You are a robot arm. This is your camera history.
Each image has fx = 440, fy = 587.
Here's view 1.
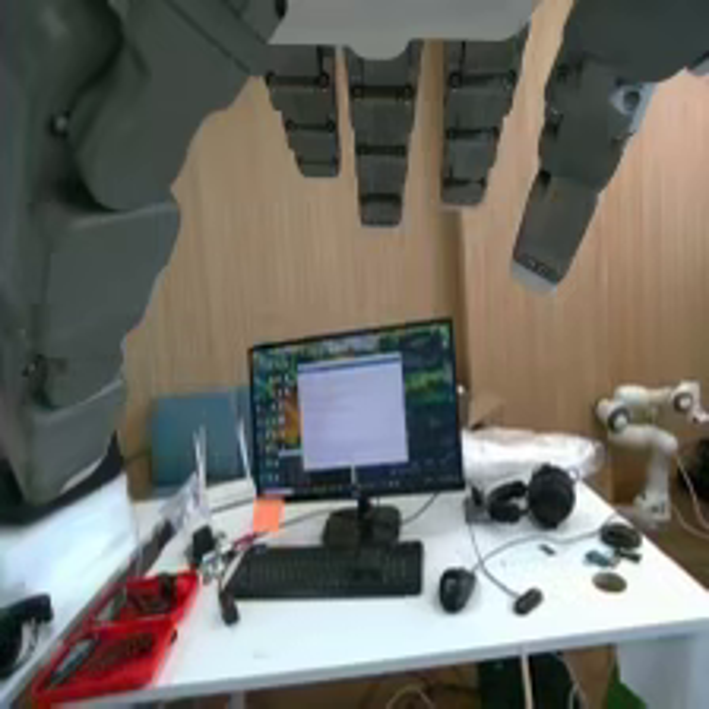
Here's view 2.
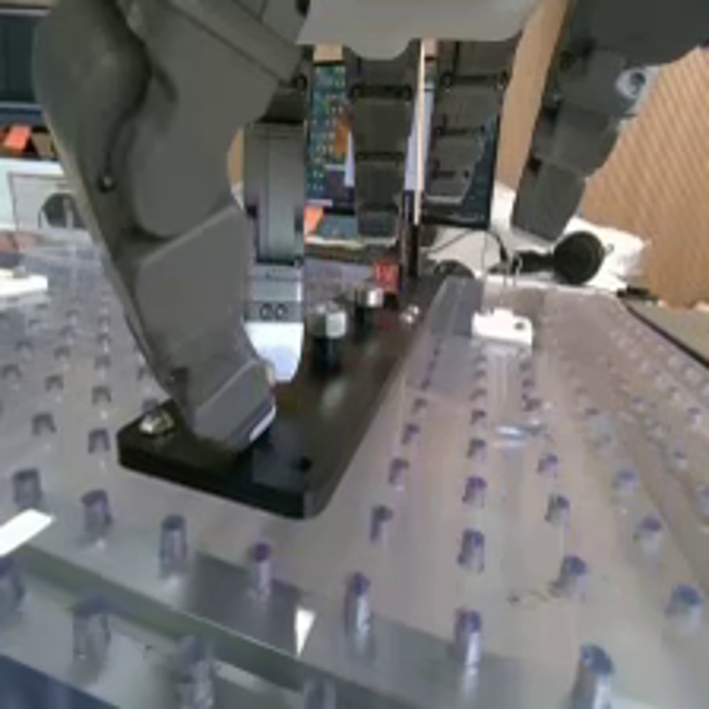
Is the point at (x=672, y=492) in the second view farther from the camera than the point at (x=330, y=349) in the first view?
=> no
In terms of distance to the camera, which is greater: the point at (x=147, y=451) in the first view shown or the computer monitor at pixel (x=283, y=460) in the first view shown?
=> the point at (x=147, y=451) in the first view shown
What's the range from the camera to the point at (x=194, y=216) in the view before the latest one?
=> 2.69 metres
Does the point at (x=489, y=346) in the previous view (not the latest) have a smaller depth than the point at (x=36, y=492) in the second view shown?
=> no
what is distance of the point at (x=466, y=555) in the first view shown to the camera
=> 0.98 metres
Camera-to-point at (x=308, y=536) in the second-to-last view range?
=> 1.14 metres
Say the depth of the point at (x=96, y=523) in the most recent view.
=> 0.11 metres
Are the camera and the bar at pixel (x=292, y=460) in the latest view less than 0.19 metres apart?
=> yes
